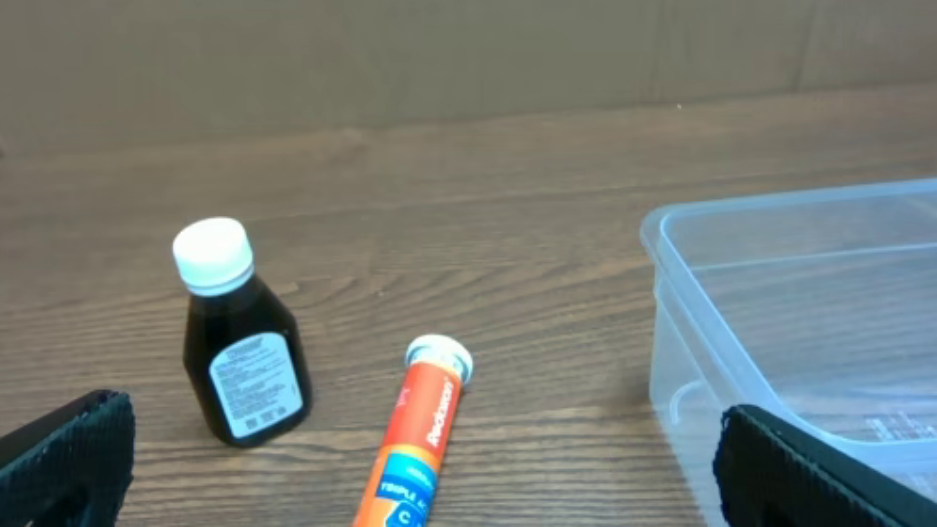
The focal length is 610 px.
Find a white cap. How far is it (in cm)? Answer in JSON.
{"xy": [215, 256], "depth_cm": 25.1}
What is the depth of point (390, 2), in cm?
55.2
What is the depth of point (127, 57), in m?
0.572
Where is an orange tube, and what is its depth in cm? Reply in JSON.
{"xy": [403, 484], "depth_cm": 24.0}
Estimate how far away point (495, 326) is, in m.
0.354
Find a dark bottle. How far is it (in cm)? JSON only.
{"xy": [243, 351], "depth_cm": 26.7}
